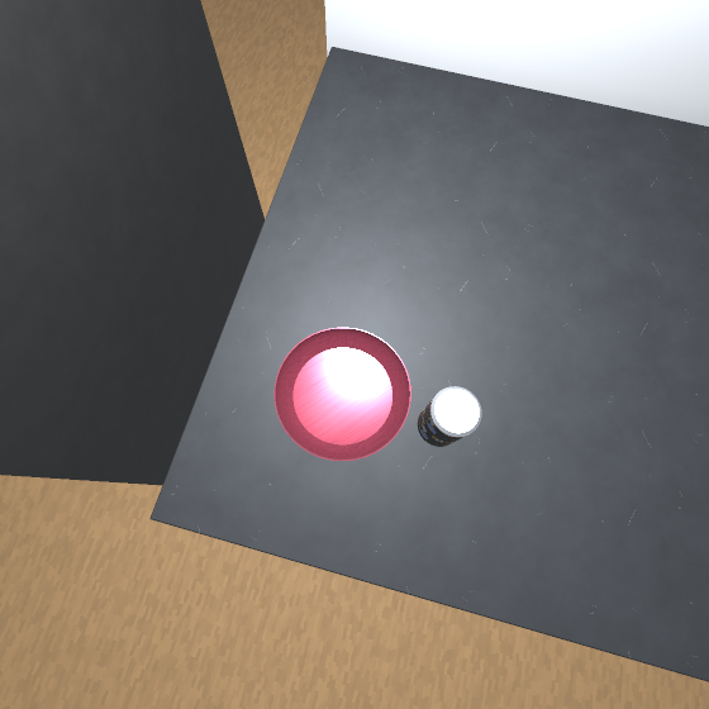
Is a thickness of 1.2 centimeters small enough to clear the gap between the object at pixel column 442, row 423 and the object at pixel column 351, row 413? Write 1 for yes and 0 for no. 1
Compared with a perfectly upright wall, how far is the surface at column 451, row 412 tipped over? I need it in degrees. 90
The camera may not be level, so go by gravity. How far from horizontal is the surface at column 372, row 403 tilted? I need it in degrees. 0
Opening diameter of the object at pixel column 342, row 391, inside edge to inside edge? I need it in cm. 20.4
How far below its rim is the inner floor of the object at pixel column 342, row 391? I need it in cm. 2.4
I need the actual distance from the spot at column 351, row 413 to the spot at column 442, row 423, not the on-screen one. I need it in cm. 16.9
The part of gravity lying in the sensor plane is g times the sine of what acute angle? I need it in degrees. 18
